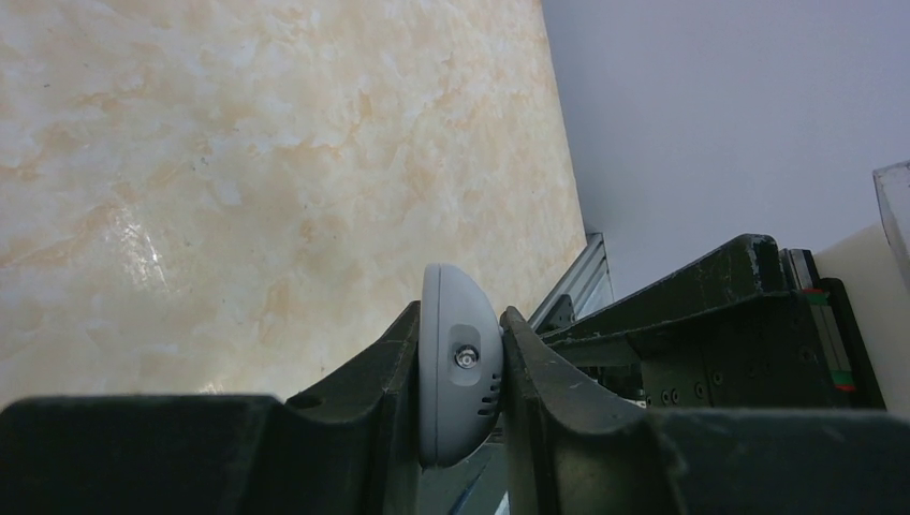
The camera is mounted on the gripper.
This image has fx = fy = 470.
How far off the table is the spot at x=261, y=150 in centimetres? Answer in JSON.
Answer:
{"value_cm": 0.0}
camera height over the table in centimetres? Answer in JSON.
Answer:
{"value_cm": 24.6}
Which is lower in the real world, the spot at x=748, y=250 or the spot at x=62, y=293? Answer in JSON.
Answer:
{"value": "spot at x=62, y=293"}
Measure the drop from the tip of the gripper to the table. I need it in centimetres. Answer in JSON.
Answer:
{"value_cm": 16.4}
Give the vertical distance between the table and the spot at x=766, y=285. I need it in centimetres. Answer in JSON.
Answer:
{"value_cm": 24.6}
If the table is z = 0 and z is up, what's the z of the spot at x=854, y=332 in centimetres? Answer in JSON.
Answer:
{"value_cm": 26.8}
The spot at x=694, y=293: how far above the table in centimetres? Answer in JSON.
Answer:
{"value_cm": 22.6}
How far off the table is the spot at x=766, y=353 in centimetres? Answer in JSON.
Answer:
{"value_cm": 24.5}
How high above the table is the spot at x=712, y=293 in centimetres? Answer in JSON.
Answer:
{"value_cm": 23.2}
